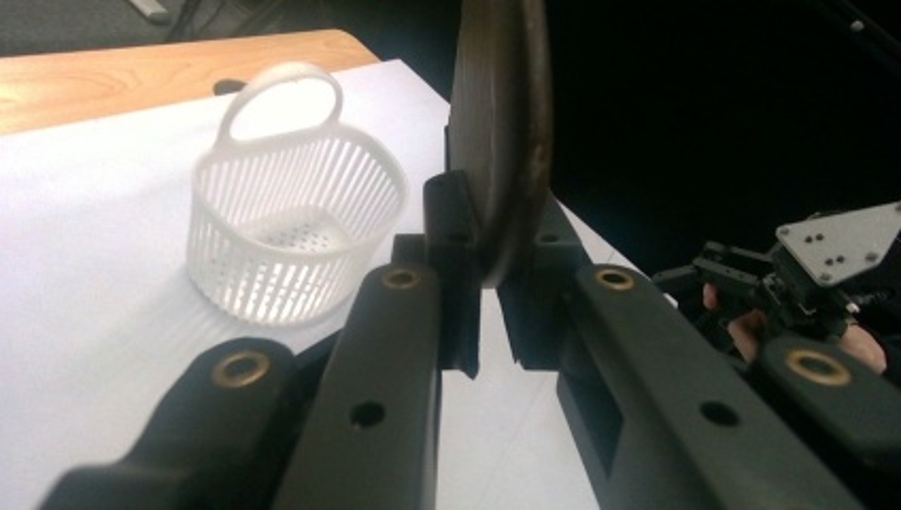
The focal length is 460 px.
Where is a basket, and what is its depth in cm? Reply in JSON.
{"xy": [298, 194], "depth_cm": 35.9}
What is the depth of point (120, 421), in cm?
23.7
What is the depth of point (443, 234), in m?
0.090
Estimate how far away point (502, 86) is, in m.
0.070
